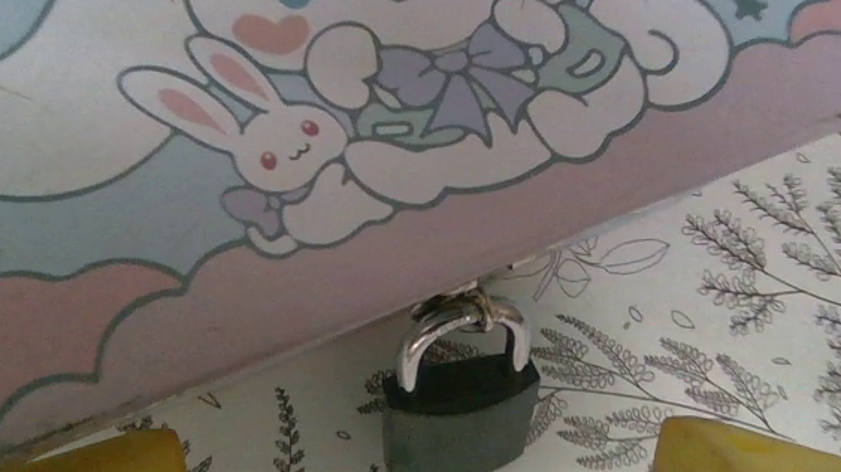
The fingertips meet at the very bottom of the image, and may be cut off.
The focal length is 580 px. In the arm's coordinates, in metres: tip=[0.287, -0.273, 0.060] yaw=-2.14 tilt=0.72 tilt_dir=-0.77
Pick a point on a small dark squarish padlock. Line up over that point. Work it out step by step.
Small dark squarish padlock: at (459, 402)
Where the gripper would land: (398, 440)
Error right in the image ≈ 0.011 m
Error up in the image ≈ 0.008 m
Image right, in the arm's axes = (cos(yaw), sin(yaw)) = (cos(-2.14), sin(-2.14)) = (-0.539, -0.842)
Image up, in the arm's axes = (-sin(yaw), cos(yaw)) = (0.842, -0.539)
Move = error right × image right + error up × image up = 0.011 × (-0.539, -0.842) + 0.008 × (0.842, -0.539) = (0.001, -0.014) m
Target = tip + move = (0.287, -0.273) + (0.001, -0.014) = (0.288, -0.287) m
Length of the move = √(0.001² + (-0.014)²) = 0.014 m
Already lined up (within 0.02 m)? 0.014 < 0.02, so yes
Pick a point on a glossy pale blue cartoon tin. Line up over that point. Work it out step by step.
Glossy pale blue cartoon tin: at (372, 60)
Where the gripper would land: (398, 440)
Error right in the image ≈ -0.011 m
Error up in the image ≈ 0.052 m
Image right, in the arm's axes = (cos(yaw), sin(yaw)) = (cos(-2.14), sin(-2.14)) = (-0.539, -0.842)
Image up, in the arm's axes = (-sin(yaw), cos(yaw)) = (0.842, -0.539)
Move = error right × image right + error up × image up = -0.011 × (-0.539, -0.842) + 0.052 × (0.842, -0.539) = (0.050, -0.019) m
Target = tip + move = (0.287, -0.273) + (0.050, -0.019) = (0.337, -0.292) m
Length of the move = √(0.050² + (-0.019)²) = 0.053 m
Already lined up (within 0.02 m)? 0.053 ≥ 0.02, so no
